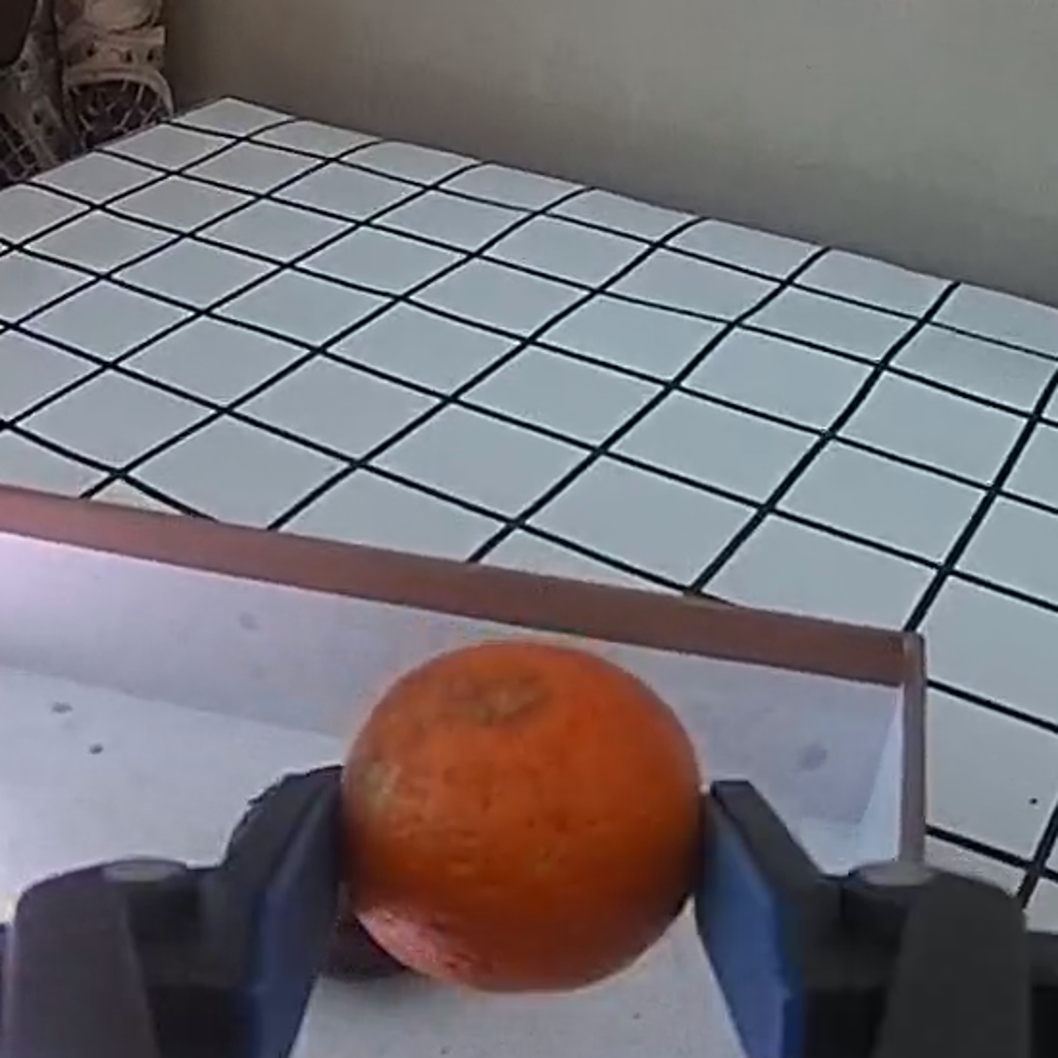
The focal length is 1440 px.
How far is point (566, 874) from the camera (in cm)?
12.7
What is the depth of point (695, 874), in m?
0.13
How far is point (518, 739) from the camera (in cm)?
13.2
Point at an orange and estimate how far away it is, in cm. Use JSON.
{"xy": [518, 783], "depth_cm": 12.9}
